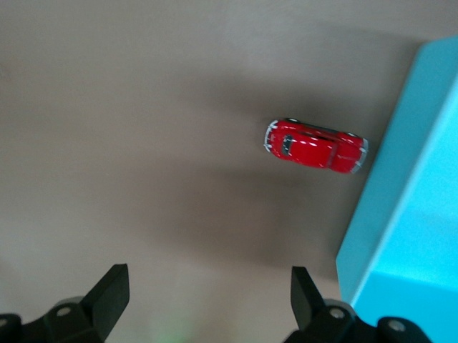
gripper has to go left to reach the toy at pixel (305, 144)? Answer in JSON.
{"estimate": false}
Which one, up or down in the camera frame, makes the tool point straight at the toy at pixel (305, 144)? Answer in JSON.
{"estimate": "up"}
Find the depth of the toy at pixel (305, 144). [millimetres] Answer in JSON.
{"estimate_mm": 297}
